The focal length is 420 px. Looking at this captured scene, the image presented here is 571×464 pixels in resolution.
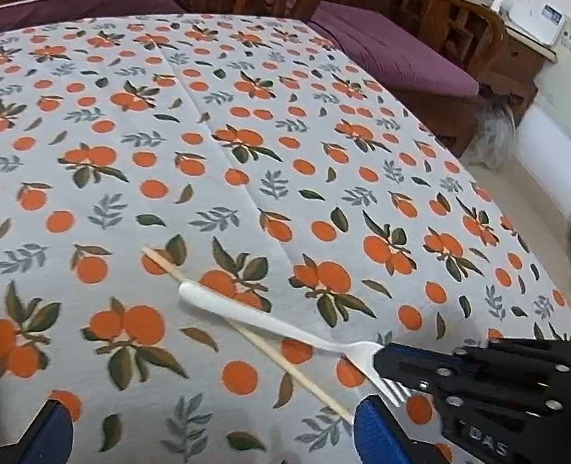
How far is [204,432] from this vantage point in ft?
0.657

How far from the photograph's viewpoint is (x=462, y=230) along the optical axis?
15.58 inches

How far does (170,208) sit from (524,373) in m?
0.260

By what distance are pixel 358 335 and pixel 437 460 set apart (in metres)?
0.187

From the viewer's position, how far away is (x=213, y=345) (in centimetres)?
23.8

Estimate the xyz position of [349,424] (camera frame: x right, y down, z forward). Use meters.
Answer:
(0.041, 0.111, 0.227)

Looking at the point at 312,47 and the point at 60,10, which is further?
the point at 60,10

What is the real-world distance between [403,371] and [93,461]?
17.4cm

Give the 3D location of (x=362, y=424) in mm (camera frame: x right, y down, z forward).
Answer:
(25, 57, 117)

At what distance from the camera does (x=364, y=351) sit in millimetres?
265

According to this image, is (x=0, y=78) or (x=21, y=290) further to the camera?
(x=0, y=78)

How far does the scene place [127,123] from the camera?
0.362m

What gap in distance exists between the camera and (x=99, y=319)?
22.7 centimetres

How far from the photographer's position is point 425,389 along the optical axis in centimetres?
20.5

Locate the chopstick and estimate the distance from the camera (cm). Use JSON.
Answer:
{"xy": [250, 334], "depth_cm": 25.0}

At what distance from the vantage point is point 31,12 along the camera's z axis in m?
0.799

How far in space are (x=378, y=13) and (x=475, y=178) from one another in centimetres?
73.7
